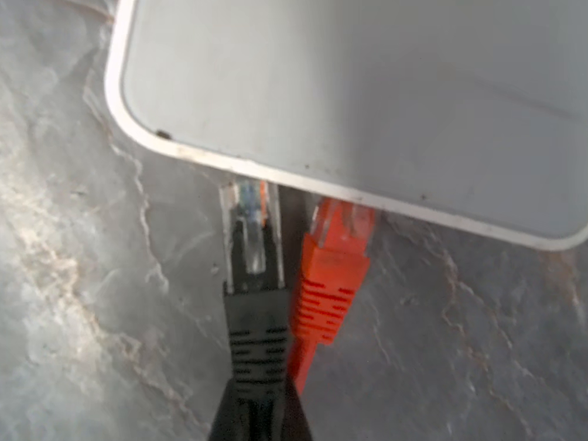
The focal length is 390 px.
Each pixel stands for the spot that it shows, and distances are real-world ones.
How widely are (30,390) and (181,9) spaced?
0.090 metres

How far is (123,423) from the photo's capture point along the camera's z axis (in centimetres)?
10.3

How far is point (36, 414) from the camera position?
9.6 cm

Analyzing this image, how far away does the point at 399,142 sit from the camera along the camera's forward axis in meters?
0.081

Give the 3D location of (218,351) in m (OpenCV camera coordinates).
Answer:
(-0.020, 0.031, 0.103)

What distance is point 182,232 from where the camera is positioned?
92mm

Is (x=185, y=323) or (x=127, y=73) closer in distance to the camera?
(x=127, y=73)

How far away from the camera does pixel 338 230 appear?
89 millimetres

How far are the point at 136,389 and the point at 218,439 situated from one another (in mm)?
35

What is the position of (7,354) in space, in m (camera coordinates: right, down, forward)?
(-0.068, 0.029, 0.091)

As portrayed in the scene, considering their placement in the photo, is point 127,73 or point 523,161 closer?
point 127,73

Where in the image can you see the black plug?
(253, 263)

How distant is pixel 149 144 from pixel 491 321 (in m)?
0.104

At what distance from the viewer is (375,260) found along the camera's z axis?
4.21 inches

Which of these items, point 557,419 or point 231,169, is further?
point 557,419

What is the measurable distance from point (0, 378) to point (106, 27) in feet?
0.265

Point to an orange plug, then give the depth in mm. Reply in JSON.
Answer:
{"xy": [332, 263], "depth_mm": 91}

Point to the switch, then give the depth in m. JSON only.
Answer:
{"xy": [388, 49], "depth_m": 0.075}

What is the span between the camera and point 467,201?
8.8 cm

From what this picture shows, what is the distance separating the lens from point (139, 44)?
6.5 cm
